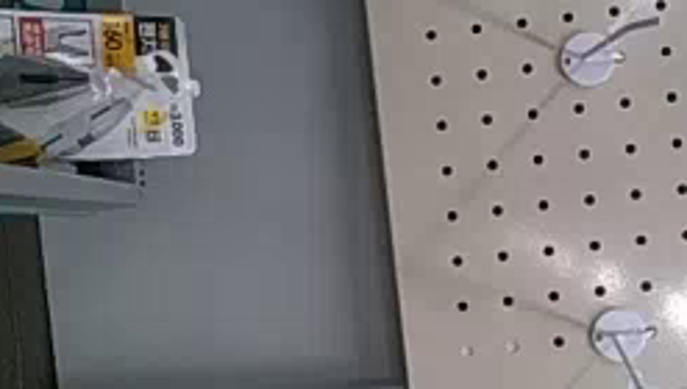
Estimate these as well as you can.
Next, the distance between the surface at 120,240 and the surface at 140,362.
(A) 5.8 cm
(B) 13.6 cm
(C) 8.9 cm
C
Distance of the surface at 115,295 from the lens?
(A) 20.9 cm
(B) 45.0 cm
B
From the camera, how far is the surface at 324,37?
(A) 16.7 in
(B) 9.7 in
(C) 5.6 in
A
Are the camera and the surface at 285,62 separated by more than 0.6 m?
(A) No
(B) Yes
A
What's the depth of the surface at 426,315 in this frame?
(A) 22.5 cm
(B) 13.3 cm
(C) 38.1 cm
C
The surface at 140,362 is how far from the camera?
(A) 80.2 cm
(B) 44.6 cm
B
